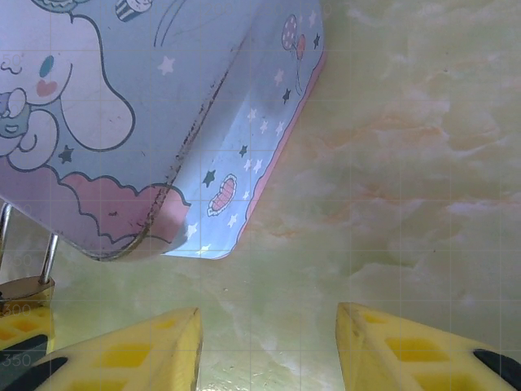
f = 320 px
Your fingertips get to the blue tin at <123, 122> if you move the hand 43 mm left, 53 mm up and 25 mm forward.
